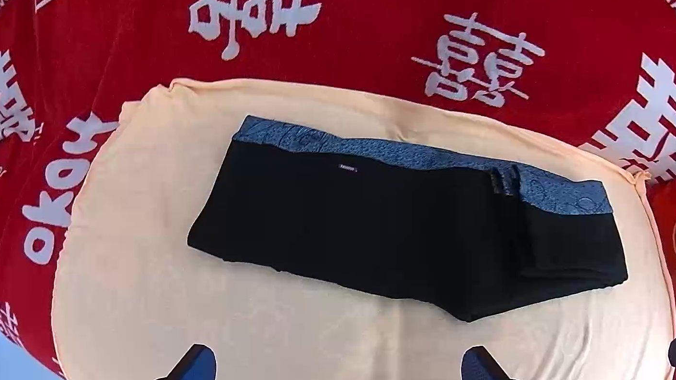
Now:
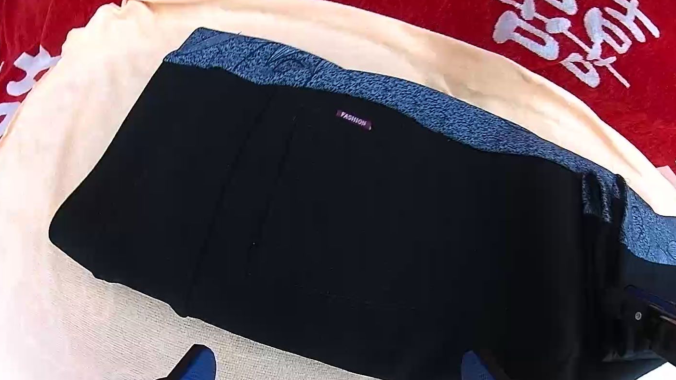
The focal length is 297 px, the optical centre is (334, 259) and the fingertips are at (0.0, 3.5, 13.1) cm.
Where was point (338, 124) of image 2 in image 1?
[340, 171]
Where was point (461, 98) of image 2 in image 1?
[408, 140]
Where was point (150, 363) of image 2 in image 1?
[253, 307]
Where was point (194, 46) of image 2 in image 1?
[250, 130]
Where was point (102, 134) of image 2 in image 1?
[197, 184]
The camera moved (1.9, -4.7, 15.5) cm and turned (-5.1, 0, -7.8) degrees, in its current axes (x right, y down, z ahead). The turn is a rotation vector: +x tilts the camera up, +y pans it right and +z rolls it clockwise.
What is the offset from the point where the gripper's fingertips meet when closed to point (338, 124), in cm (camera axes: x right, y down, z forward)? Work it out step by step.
In image 1: (340, 171)
Lens distortion: too large to triangulate
Depth ≈ 16.2 cm
Right of the camera ≈ 0.2 cm
Down from the camera ≈ -8.0 cm
Offset = (right, down, depth) - fingertips = (0.2, -8.0, 16.2) - (0.0, 3.5, 13.1) = (0.2, -11.5, 3.1) cm
Between the fingers? no
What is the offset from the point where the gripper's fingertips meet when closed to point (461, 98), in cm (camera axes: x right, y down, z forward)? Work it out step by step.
In image 1: (408, 140)
Lens distortion: too large to triangulate
Depth ≈ 21.4 cm
Right of the camera ≈ 11.0 cm
Down from the camera ≈ -14.0 cm
Offset = (right, down, depth) - fingertips = (11.0, -14.0, 21.4) - (0.0, 3.5, 13.1) = (11.0, -17.5, 8.3) cm
Between the fingers? no
